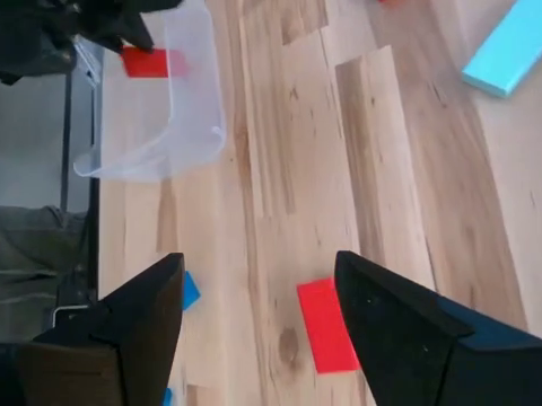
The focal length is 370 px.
How far is it, along the gripper's heading, from the fingertips to the blue block at (536,20)?
Options: 3.9 inches | 5.6 inches
Answer: 5.6 inches
Teleop check: in the wrist view, should I jog up or down to line up with the blue block at (536,20), and how far?
Options: down by 3.2 inches | up by 3.2 inches
Answer: up by 3.2 inches
How far is the blue block at (536,20) laterally from where the fingertips are?
Options: right by 6.7 inches | left by 6.7 inches
Answer: right by 6.7 inches
Tell me the along-axis distance from the gripper's tips to the red bar block at (331,345).
Options: 2.7 inches | 3.8 inches
Answer: 3.8 inches
Does the end effector have to travel left to line up with the red bar block at (331,345)?
Options: No | Yes
Answer: No
